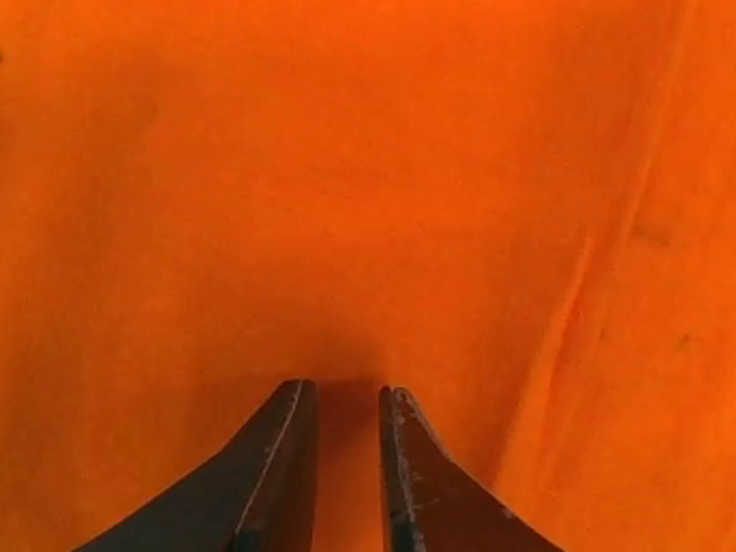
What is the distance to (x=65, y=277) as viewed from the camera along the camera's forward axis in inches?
5.62

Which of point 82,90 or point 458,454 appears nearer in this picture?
point 82,90

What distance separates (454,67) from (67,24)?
0.064m

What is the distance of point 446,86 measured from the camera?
146 mm

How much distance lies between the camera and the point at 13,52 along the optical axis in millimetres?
133

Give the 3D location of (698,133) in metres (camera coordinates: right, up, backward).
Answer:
(0.063, 0.027, -0.157)

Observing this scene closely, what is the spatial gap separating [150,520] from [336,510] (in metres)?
0.080

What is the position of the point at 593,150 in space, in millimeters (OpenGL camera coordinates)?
(42, 23, -154)

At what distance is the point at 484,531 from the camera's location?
8.3 centimetres

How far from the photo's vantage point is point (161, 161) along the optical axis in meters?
0.141

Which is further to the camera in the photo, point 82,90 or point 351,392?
point 351,392

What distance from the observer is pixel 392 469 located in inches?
4.14

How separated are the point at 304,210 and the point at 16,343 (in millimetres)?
54

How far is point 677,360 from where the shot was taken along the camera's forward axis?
167 mm

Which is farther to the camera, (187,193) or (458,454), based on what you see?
(458,454)

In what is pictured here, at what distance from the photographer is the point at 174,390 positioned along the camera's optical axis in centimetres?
15.1

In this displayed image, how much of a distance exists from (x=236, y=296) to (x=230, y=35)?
0.045m

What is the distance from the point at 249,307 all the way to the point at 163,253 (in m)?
0.018

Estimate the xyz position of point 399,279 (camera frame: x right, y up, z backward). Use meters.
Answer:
(0.006, -0.001, -0.154)

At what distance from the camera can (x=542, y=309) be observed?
0.525 feet

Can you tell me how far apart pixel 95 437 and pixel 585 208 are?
99 millimetres
